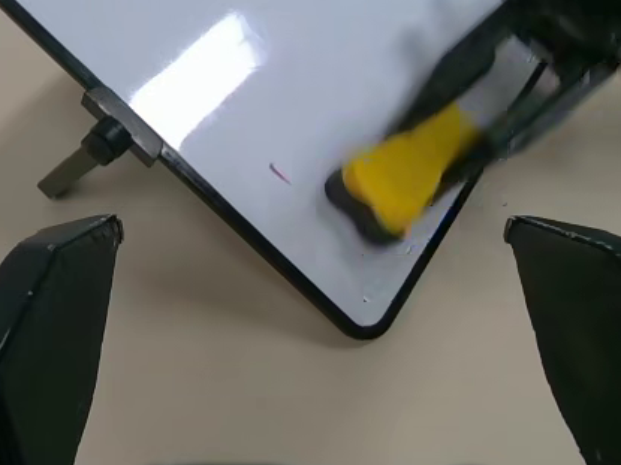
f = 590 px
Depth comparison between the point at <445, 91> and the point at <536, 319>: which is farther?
the point at <445, 91>
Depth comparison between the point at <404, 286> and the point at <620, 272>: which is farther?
the point at <404, 286>
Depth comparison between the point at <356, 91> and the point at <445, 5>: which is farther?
the point at <445, 5>
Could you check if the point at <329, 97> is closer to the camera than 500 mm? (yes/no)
yes
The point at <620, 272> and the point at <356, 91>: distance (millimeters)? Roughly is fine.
181 mm
